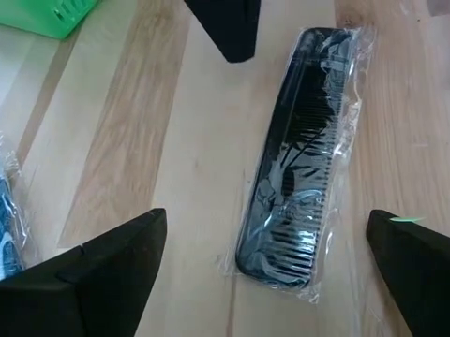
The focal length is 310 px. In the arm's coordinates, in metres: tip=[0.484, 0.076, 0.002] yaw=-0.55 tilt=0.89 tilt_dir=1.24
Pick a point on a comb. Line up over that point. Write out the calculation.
Comb: at (301, 153)
Spot straight below the gripper: (275, 231)
Gap right in the image ≈ 0.014 m
Gap up in the image ≈ 0.033 m
Image right, in the arm's axes = (cos(yaw), sin(yaw)) = (cos(-0.55), sin(-0.55)) = (0.853, -0.523)
Image up, in the arm's axes = (-sin(yaw), cos(yaw)) = (0.523, 0.853)
Move = gap right · image right + gap up · image up = 0.014 · (0.853, -0.523) + 0.033 · (0.523, 0.853) = (0.029, 0.021) m
New position = tip + move = (0.484, 0.076) + (0.029, 0.021) = (0.513, 0.097) m
Distance to move = √(0.029² + 0.021²) = 0.036 m
Lined up before moving (within 0.02 m)? 0.036 ≥ 0.02, so no
